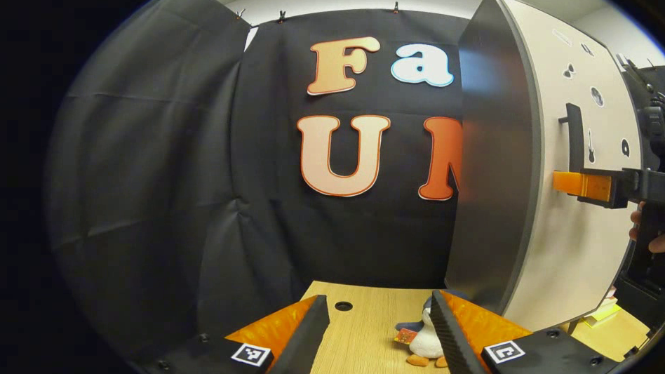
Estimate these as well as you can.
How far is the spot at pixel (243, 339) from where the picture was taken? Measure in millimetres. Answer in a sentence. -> Seen from the camera, the spot at pixel (243, 339) lies at a depth of 81 mm.
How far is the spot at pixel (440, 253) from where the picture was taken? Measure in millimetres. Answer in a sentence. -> Seen from the camera, the spot at pixel (440, 253) lies at a depth of 706 mm.
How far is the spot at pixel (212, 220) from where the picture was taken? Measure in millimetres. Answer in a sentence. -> Seen from the camera, the spot at pixel (212, 220) lies at a depth of 720 mm.
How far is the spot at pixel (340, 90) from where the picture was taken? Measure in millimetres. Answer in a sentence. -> Seen from the camera, the spot at pixel (340, 90) lies at a depth of 772 mm.
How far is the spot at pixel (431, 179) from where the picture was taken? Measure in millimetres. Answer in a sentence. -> Seen from the camera, the spot at pixel (431, 179) lies at a depth of 693 mm.
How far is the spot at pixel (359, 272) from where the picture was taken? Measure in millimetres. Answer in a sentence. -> Seen from the camera, the spot at pixel (359, 272) lies at a depth of 799 mm.
